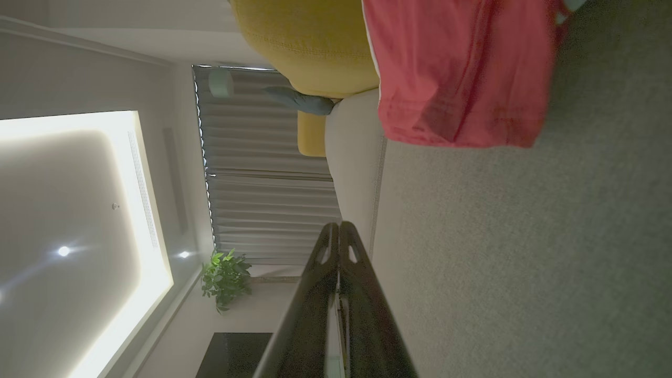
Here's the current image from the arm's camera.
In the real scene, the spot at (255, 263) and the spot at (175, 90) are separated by 2.86 m, point to point.
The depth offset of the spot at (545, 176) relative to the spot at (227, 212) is -4.01 m.
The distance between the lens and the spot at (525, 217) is 0.14 m.
